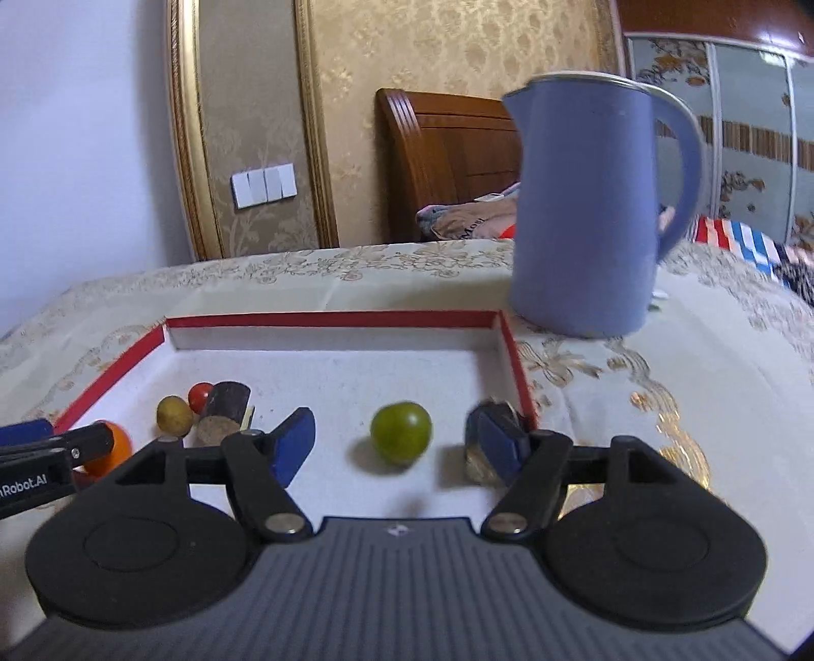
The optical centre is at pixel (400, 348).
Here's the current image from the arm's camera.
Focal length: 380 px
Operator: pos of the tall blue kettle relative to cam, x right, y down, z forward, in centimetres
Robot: [16.3, -6.5, 28.6]
